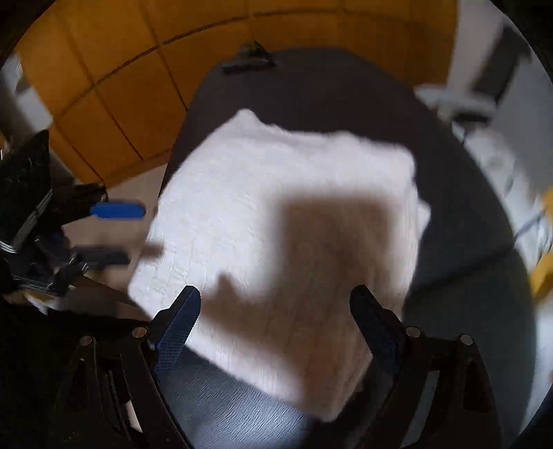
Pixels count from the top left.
For the spot at pixel x=171, y=329 and the spot at pixel x=423, y=168, whose distance to the camera is larger? Format: JSON Answer: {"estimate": "spot at pixel x=423, y=168"}
Of the two, the spot at pixel x=421, y=315 and the spot at pixel x=433, y=213, which is closest to the camera? Format: JSON Answer: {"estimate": "spot at pixel x=421, y=315"}
What's the straight distance from the spot at pixel x=423, y=168 over to the spot at pixel x=441, y=294? [cm] Format: JSON Answer: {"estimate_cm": 19.0}
Compute the depth of the spot at pixel x=399, y=305 in camera coordinates. [cm] Format: JSON Answer: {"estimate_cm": 17.5}
What's the range from the camera to the spot at pixel x=441, y=294? [cm] Format: JSON Answer: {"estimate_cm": 17.7}
How much is the distance from the spot at pixel x=341, y=132 to the spot at pixel x=171, y=329? [cm] Format: JSON Answer: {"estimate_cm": 34.6}
